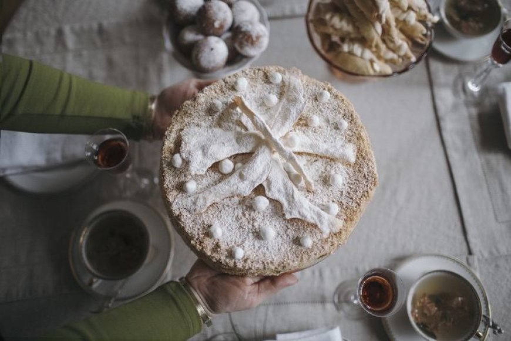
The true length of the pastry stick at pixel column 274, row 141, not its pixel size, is one hundred forty millimetres.
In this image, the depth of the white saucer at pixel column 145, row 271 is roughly seven hundred ten millimetres.
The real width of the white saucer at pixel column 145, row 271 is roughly one hundred forty-nine millimetres.
